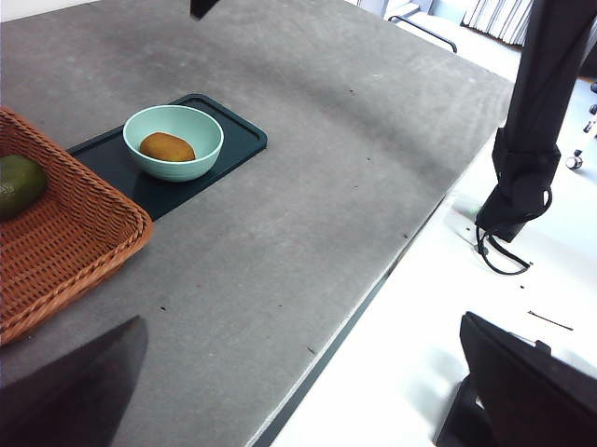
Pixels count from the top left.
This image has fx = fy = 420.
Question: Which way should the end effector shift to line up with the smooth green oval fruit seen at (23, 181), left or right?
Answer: Left, as far as I can tell.

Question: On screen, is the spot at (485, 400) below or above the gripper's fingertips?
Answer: The spot at (485, 400) appears below the gripper's fingertips in the image.

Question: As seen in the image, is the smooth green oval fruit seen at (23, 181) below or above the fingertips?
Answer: The smooth green oval fruit seen at (23, 181) appears above the fingertips in the image.

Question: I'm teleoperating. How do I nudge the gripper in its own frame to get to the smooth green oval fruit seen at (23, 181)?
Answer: Move 11.7 inches left, 1.7 inches down and 12.9 inches forward.

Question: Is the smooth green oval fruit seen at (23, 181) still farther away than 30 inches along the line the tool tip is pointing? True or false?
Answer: False.

